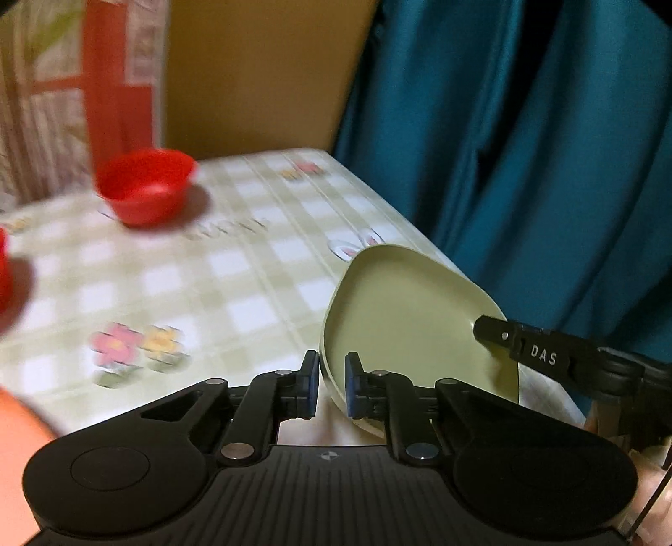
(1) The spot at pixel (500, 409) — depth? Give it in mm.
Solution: approx. 71 millimetres
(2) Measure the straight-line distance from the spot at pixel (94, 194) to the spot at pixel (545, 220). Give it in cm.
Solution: approx. 64.9 centimetres
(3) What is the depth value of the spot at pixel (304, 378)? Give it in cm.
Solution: approx. 10.5 centimetres
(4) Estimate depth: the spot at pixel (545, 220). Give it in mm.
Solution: approx. 390 millimetres
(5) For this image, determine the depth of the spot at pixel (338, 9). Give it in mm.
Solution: approx. 310 millimetres
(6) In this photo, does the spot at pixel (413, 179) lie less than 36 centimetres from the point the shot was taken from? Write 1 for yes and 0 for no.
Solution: 0
